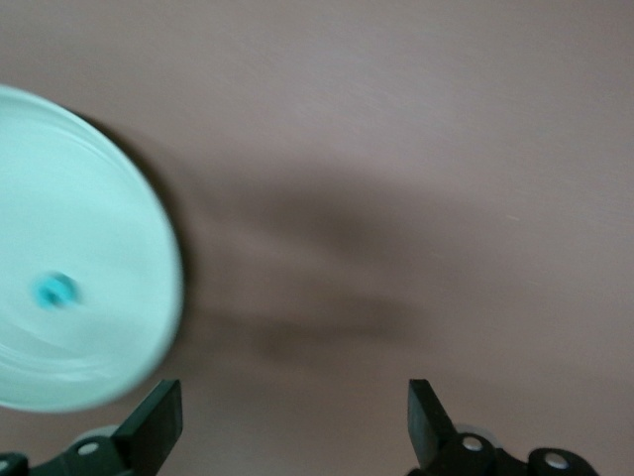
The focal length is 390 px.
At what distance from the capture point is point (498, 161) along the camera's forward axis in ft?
0.72

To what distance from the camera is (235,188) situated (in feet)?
0.76

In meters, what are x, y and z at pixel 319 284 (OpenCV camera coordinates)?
(0.000, 0.027, 0.245)

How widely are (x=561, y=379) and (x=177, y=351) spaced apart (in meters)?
0.26

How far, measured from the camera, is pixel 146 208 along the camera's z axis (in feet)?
0.73

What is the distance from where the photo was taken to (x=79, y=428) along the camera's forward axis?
28.4cm

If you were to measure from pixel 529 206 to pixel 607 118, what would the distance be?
61 mm

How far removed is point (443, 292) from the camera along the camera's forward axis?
9.52 inches

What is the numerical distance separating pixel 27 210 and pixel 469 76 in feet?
0.90

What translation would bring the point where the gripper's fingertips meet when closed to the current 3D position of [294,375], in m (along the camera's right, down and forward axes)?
(-0.007, 0.029, 0.098)

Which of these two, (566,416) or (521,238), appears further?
(566,416)

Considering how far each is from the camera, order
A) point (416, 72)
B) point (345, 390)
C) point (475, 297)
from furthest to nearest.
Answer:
point (345, 390)
point (475, 297)
point (416, 72)

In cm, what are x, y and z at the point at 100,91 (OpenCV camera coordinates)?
(-12.8, -8.8, 22.2)

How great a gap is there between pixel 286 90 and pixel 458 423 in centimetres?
24.6

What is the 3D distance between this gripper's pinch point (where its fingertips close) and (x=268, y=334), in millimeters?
95

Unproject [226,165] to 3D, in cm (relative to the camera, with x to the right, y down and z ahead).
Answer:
(-5.6, -4.6, 22.9)

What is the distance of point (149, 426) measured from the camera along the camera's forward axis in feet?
0.40

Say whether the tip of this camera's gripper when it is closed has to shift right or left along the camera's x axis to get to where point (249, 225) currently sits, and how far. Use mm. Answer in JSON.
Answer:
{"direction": "left", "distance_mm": 34}

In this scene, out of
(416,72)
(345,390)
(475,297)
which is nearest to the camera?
(416,72)

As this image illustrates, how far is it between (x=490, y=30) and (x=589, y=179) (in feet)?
0.34

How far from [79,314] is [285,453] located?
0.17m

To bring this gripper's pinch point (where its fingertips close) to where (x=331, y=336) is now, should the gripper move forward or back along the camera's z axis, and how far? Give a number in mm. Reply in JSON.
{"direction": "forward", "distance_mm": 90}

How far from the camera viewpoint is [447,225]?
231 millimetres

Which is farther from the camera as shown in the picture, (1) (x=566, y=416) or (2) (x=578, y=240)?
(1) (x=566, y=416)

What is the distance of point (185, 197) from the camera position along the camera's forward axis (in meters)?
0.23

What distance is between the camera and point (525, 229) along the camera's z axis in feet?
0.75
